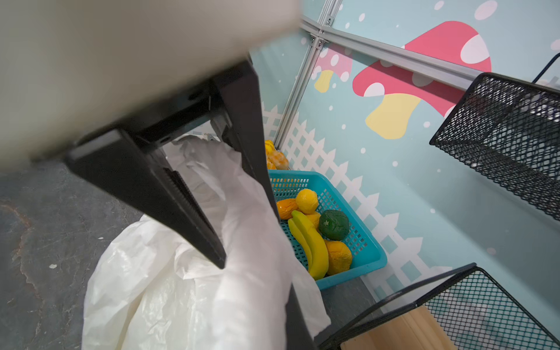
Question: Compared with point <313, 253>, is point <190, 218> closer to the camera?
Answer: Yes.

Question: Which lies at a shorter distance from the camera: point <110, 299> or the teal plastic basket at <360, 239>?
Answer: Point <110, 299>, I think.

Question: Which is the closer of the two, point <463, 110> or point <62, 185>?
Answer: Point <463, 110> is in front.

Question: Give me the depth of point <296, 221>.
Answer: It's 46.9 cm away.

